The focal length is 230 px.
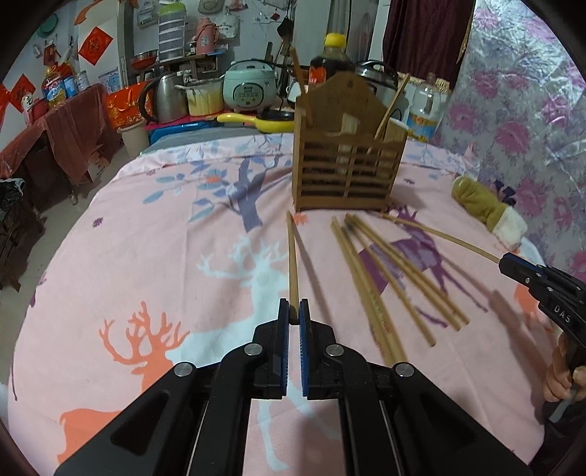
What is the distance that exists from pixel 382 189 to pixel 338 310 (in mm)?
196

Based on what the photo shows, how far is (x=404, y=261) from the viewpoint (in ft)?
0.839

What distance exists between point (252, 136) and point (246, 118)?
0.177 m

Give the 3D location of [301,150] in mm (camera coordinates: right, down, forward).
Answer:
(8, -120, 255)

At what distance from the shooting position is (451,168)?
20.77 inches

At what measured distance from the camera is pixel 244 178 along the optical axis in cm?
36.4

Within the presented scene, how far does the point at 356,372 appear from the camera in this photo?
6.3 cm

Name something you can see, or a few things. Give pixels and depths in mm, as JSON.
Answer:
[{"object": "yellow pan", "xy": [264, 122], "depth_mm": 569}, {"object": "rice cooker", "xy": [251, 89], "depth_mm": 672}, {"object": "sauce bottle", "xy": [331, 59], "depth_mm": 249}, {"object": "pink deer-print cloth", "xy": [146, 256], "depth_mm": 232}, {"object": "slatted wooden utensil holder", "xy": [348, 154], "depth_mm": 263}, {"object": "kettle", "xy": [167, 97], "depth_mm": 648}]

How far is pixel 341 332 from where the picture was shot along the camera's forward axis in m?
0.191

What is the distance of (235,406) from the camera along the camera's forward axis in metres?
0.048

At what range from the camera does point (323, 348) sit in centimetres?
7.8

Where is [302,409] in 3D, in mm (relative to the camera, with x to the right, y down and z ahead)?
(6, 122, 140)

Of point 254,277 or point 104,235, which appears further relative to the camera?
point 104,235

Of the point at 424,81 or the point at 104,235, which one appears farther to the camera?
the point at 424,81

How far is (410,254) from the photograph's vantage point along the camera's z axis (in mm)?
267

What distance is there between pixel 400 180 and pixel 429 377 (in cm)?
38.0

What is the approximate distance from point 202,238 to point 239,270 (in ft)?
0.227
